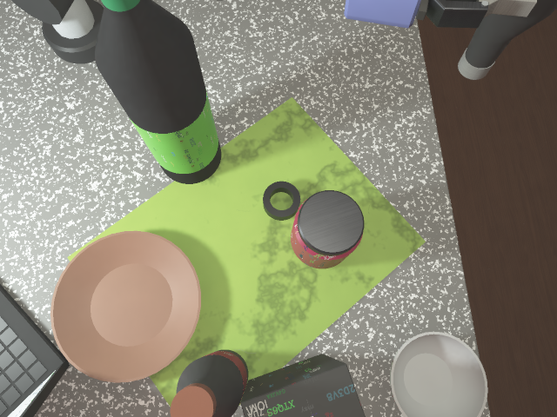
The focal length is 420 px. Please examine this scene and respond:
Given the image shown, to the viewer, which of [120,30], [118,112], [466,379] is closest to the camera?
[120,30]

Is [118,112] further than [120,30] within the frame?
Yes

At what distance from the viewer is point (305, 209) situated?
47.2cm

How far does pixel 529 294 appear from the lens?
1468 mm

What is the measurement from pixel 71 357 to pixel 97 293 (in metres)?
0.08

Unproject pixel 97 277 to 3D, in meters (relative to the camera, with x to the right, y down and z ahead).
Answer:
(-0.233, 0.089, 0.534)

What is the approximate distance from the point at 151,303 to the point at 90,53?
37.8cm

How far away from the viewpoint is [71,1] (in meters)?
0.54

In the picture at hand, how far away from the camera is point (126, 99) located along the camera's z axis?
0.37 meters

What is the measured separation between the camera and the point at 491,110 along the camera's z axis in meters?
1.67

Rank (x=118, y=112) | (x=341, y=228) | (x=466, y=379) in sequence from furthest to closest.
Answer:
(x=118, y=112), (x=466, y=379), (x=341, y=228)

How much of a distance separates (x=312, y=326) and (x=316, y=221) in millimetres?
150

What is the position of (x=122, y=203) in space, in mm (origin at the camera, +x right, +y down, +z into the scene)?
(-215, -7, 571)

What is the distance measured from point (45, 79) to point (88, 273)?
310 millimetres

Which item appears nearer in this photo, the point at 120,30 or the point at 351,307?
the point at 120,30

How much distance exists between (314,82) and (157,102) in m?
0.32

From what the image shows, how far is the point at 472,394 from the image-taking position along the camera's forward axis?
1.625 feet

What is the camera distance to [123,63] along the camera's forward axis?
34.0cm

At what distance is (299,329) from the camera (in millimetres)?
529

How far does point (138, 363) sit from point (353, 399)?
0.27m

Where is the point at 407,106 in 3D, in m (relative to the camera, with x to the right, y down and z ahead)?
(0.195, -0.154, 0.627)

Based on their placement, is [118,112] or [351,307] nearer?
[351,307]

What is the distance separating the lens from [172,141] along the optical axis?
0.45 meters
